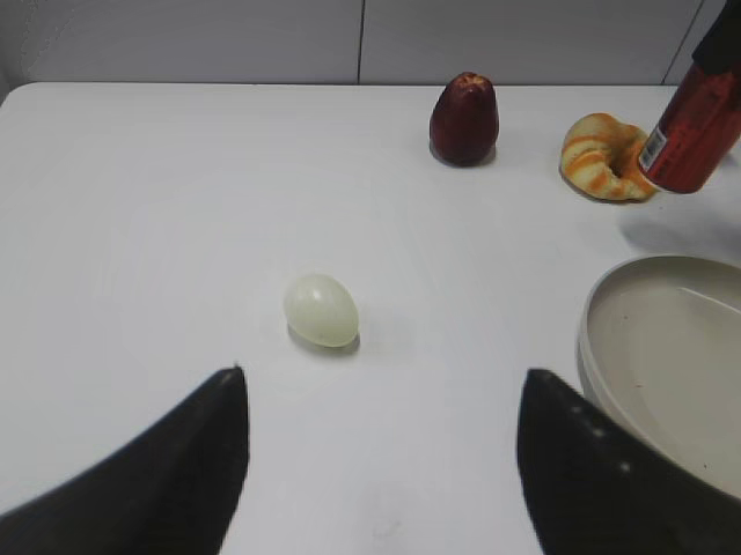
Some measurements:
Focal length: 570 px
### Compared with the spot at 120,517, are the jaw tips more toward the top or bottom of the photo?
The jaw tips are nearer the top of the photo than the spot at 120,517.

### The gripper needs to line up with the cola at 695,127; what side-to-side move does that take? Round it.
Should be 22 centimeters to the right.

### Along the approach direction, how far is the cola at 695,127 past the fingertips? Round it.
Still 31 centimeters.

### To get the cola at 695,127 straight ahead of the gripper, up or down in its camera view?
Go up.

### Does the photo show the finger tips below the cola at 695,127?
Yes.

